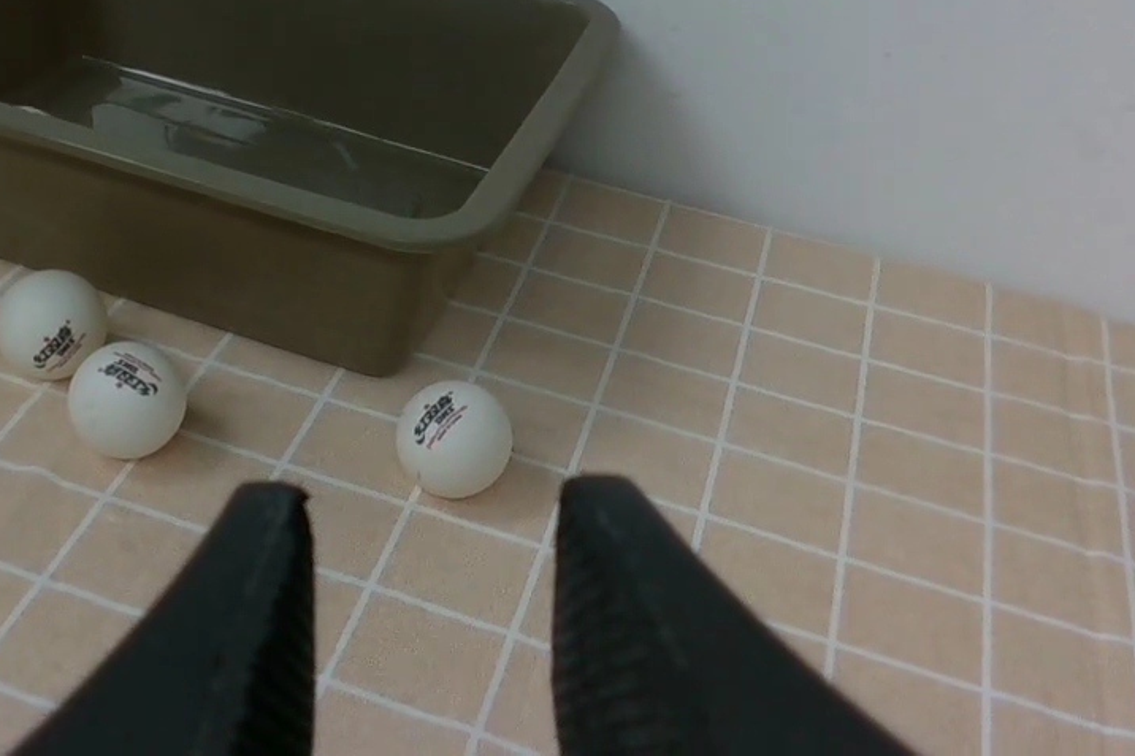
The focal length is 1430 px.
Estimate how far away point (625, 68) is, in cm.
66.6
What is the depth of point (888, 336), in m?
0.608
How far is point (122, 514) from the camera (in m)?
0.482
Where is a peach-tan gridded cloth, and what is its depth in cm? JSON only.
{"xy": [1027, 500], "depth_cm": 53.0}
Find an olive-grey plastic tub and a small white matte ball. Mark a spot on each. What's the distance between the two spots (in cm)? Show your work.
Olive-grey plastic tub: at (195, 100), depth ≈ 71.5 cm
Small white matte ball: at (126, 397), depth ≈ 48.0 cm
Difference across the image ≈ 11.7 cm
Depth difference = 71.5 - 48.0 = 23.5 cm
Straight-line distance = √(difference across the image² + depth difference²) = √(11.7² + 23.5²) = 26.3 cm
